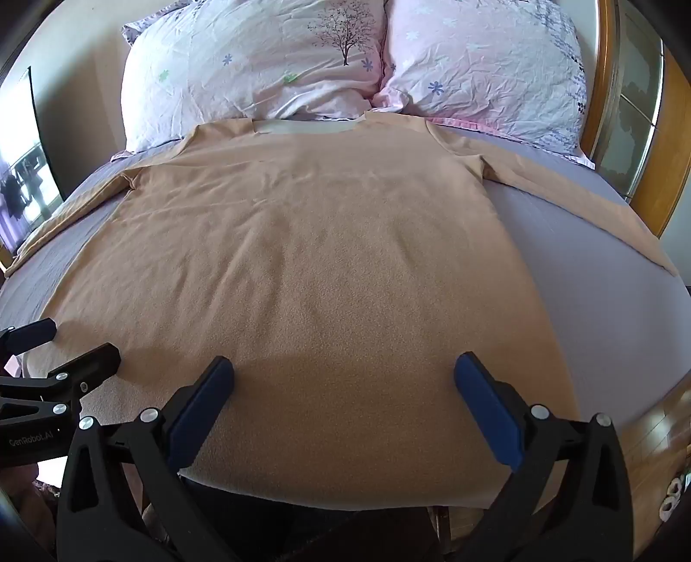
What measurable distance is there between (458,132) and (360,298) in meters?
0.401

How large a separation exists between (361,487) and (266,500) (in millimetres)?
40

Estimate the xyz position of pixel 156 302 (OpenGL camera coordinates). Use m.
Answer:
(-0.122, -0.013, -0.140)

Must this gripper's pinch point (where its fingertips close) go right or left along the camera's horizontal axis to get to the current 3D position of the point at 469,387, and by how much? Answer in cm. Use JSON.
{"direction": "right", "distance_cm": 5.0}

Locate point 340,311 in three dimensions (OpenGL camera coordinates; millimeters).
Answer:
(-2, -15, -140)

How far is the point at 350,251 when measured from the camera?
0.169m

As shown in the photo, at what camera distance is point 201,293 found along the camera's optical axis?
14.6cm

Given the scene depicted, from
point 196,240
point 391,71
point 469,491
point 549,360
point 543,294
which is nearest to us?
point 469,491

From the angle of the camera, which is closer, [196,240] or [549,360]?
[549,360]

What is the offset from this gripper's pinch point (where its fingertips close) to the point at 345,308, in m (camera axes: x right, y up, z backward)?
(-0.001, 0.023, -0.011)

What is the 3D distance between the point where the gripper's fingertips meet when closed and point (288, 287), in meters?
0.052

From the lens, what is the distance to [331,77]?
13.38 inches

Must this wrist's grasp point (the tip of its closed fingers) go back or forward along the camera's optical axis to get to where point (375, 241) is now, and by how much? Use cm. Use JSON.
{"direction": "forward", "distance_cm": 4.6}

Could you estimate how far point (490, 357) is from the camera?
0.387 feet

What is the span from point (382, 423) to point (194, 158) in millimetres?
357

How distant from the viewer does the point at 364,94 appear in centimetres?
37.7

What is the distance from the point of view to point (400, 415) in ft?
0.335

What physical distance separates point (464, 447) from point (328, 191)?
205 mm

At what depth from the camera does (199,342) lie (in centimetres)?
12.4

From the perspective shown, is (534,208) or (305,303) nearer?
(305,303)

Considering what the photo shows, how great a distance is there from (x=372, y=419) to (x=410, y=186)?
0.638 ft

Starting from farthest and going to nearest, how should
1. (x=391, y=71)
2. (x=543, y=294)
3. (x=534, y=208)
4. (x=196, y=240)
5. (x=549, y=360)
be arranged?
1. (x=391, y=71)
2. (x=534, y=208)
3. (x=196, y=240)
4. (x=543, y=294)
5. (x=549, y=360)

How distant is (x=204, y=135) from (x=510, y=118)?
1.765 ft

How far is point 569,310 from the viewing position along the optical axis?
0.138 metres

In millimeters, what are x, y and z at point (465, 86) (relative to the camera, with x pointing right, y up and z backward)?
(201, 329, -323)

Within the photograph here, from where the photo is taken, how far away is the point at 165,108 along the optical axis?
1.048ft
